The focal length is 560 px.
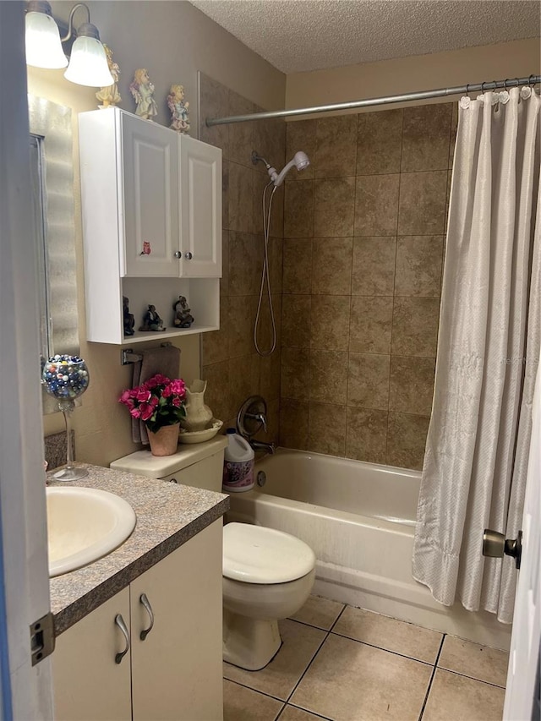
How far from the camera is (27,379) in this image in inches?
23.6

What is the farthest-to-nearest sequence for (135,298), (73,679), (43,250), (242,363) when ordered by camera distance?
(242,363), (135,298), (43,250), (73,679)

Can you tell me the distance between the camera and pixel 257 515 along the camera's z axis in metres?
2.58

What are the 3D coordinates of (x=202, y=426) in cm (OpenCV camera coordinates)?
(-28, 27, 226)

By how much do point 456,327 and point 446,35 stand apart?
148 cm

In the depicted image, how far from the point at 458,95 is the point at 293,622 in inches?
103

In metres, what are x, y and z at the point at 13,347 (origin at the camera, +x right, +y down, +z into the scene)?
(-0.27, -0.01, 0.58)

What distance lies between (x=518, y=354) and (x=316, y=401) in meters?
1.48

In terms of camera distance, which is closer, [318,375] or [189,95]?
[189,95]

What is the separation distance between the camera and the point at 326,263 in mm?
3188

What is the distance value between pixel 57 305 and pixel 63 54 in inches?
29.1

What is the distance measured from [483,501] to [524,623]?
1.36 metres

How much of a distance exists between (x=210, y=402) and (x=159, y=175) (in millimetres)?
1118

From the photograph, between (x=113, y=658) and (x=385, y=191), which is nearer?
(x=113, y=658)

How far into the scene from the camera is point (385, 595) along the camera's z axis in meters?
2.38

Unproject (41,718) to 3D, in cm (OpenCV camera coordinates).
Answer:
(-28, 43, 67)

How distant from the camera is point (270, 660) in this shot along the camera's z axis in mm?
2104

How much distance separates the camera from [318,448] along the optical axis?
11.0 feet

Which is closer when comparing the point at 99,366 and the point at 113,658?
the point at 113,658

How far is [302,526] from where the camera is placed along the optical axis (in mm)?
2504

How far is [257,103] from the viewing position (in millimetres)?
2879

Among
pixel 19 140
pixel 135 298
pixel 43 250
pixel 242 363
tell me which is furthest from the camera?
pixel 242 363

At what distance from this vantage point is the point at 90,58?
5.35 ft
